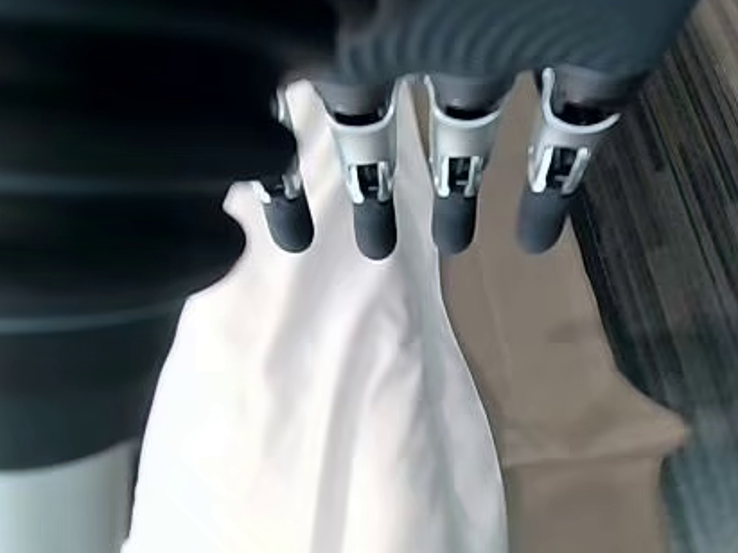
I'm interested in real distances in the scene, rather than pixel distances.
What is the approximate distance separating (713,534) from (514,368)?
0.430 metres

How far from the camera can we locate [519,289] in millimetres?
460

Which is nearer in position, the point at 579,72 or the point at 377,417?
the point at 579,72

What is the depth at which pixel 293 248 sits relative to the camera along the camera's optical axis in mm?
159

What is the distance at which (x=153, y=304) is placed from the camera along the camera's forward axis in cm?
6.3

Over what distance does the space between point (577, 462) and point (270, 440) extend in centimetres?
24.1

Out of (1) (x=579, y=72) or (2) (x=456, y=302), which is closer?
(1) (x=579, y=72)

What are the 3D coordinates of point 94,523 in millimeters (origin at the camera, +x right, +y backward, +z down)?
(-35, -69, 31)

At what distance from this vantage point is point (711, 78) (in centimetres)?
70.9

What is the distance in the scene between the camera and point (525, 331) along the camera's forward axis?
0.447 m

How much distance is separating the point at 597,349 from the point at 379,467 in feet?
0.807

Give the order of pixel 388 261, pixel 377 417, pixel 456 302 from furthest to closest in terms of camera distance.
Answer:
pixel 456 302 > pixel 388 261 > pixel 377 417

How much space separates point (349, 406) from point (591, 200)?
622 millimetres

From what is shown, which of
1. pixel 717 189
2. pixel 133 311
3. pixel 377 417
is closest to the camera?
pixel 133 311

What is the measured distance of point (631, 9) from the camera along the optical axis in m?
0.079

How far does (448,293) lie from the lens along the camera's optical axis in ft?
1.412

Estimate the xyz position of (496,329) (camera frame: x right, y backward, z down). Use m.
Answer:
(0.099, -0.437, 0.042)

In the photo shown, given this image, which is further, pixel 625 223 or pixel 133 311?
pixel 625 223

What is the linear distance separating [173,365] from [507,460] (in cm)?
24.4

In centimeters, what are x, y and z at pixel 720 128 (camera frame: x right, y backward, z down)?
(41.5, -69.4, -17.2)

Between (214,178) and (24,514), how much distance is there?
4.5cm

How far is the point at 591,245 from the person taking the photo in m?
0.817

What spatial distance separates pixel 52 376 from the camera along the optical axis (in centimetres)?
6.0
